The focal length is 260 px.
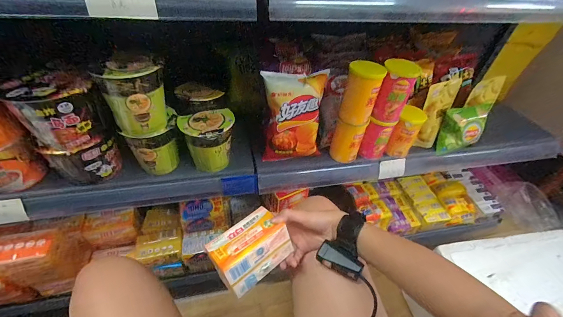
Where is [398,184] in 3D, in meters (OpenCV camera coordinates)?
(0.435, 0.097, 0.971)

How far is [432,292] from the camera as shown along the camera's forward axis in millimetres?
327

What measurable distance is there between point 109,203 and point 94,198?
0.029 m

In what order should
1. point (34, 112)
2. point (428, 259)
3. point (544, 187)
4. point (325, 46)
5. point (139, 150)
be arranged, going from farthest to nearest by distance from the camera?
point (544, 187) > point (325, 46) > point (139, 150) > point (34, 112) > point (428, 259)

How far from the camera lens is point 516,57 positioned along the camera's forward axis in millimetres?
959

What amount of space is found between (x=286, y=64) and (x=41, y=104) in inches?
16.71

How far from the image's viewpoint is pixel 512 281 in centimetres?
91.4

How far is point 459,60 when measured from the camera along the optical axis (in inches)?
30.77

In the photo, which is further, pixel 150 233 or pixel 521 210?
pixel 521 210

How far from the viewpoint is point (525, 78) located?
1.066 m

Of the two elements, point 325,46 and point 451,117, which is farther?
point 325,46

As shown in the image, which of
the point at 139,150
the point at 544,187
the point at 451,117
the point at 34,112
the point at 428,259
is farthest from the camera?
the point at 544,187

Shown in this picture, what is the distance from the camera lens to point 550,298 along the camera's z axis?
2.748ft

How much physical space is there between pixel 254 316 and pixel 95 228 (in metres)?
0.519

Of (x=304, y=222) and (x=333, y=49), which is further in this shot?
(x=333, y=49)

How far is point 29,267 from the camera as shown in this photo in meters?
0.567

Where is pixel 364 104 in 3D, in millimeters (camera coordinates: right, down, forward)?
(165, -109, 524)

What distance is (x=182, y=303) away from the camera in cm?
77.6

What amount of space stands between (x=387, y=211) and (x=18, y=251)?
35.67 inches

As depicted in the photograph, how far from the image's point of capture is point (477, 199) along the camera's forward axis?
990 millimetres

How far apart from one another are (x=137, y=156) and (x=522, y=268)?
1210mm

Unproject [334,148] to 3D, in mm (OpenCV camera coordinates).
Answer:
(127, -24, 626)

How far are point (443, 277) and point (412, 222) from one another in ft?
1.925
